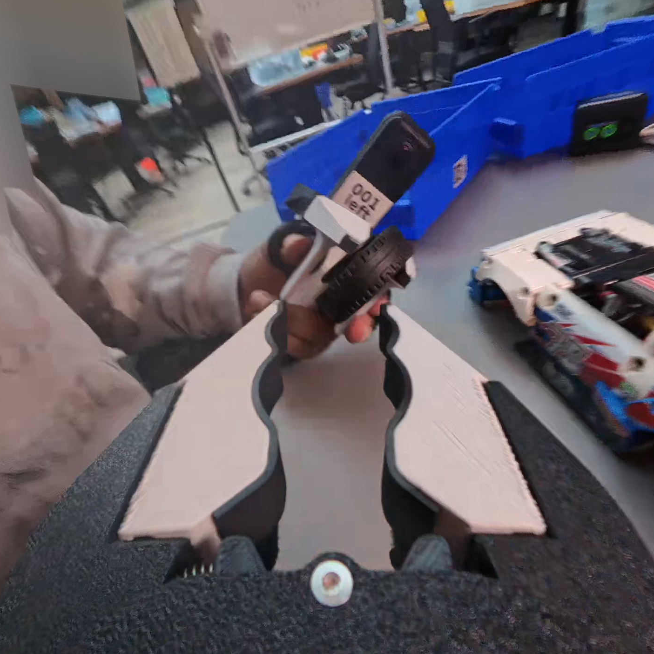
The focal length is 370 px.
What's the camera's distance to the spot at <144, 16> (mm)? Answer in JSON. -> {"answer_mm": 1950}
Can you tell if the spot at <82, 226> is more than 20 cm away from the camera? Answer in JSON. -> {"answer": true}
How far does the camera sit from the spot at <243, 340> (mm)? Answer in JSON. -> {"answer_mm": 109}
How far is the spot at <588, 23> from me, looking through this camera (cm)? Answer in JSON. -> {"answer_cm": 483.6}
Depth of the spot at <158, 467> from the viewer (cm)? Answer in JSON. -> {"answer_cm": 7.2}
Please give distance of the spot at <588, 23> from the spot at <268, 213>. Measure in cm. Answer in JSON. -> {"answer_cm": 647.5}
